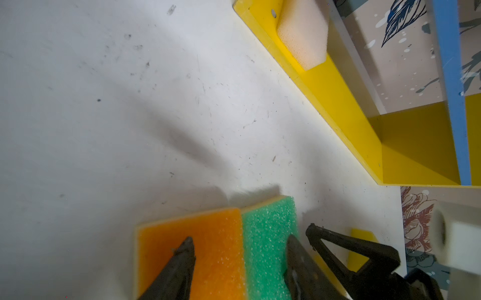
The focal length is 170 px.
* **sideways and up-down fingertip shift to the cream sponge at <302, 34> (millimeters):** right 80, then up 110
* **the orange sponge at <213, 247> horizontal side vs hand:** left
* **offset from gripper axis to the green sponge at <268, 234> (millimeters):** right 27, then down 43
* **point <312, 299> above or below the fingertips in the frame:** below
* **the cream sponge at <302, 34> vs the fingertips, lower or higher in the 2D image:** higher
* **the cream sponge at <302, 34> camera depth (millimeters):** 206
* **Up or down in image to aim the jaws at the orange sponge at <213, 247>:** down
